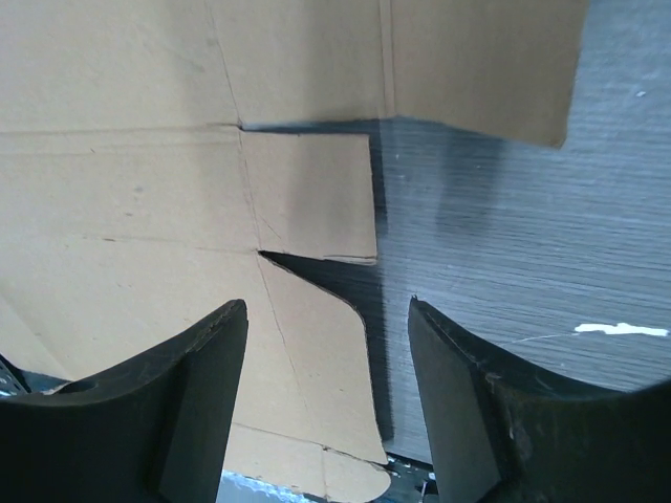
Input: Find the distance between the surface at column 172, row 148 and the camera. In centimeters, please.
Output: 18.6 cm
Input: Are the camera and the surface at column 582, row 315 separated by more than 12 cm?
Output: Yes
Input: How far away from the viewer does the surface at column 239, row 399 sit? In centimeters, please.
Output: 30.9 cm
